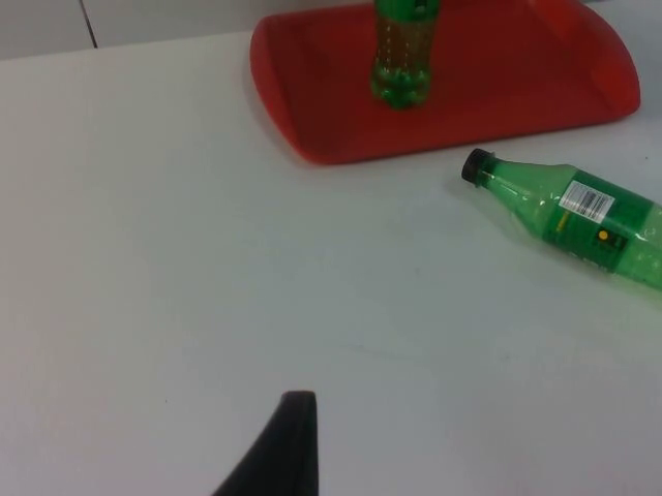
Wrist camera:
### Which is further into the scene, the spot at x=623, y=63 or the spot at x=400, y=452?
Ranking the spot at x=623, y=63 and the spot at x=400, y=452 by depth, the farther comes out as the spot at x=623, y=63.

### The spot at x=350, y=136 is how far from the camera?
The spot at x=350, y=136 is at a depth of 60.8 cm.

### What depth does the camera see the spot at x=79, y=281 at?
From the look of it, the spot at x=79, y=281 is 49.8 cm from the camera.

### What's the z-distance of the spot at x=211, y=133 from the camera?
Seen from the camera, the spot at x=211, y=133 lies at a depth of 61.6 cm.

### Give the depth of the spot at x=474, y=33 relative to the camera.
The range from the camera to the spot at x=474, y=33 is 72.6 cm.

### distance the spot at x=211, y=133 and the spot at x=400, y=452
The direct distance between the spot at x=211, y=133 and the spot at x=400, y=452 works out to 35.9 cm.

### How far into the scene is the spot at x=308, y=177, counting from the camera?
Looking through the camera, the spot at x=308, y=177 is about 57.8 cm away.

### How far is the spot at x=350, y=136 to the spot at x=623, y=63?
As the crow flies, the spot at x=350, y=136 to the spot at x=623, y=63 is 29.6 cm.

